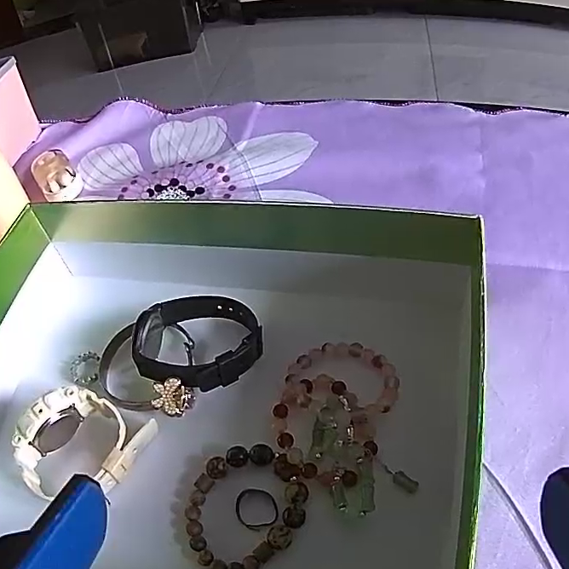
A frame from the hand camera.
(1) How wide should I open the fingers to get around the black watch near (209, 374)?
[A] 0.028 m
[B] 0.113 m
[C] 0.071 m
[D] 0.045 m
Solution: C
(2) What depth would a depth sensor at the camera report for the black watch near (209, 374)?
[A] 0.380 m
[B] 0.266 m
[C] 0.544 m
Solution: B
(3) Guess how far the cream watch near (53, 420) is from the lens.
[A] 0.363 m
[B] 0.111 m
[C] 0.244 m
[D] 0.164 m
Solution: C
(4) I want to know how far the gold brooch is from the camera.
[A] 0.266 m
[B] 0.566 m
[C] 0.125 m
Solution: A
